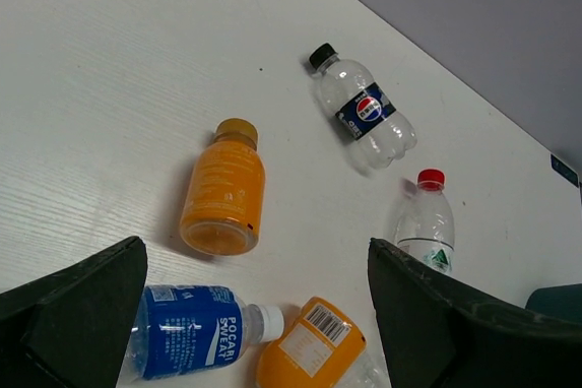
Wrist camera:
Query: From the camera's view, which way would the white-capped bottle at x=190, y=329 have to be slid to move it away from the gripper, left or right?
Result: left
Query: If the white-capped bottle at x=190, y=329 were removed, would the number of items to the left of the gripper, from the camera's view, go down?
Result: yes
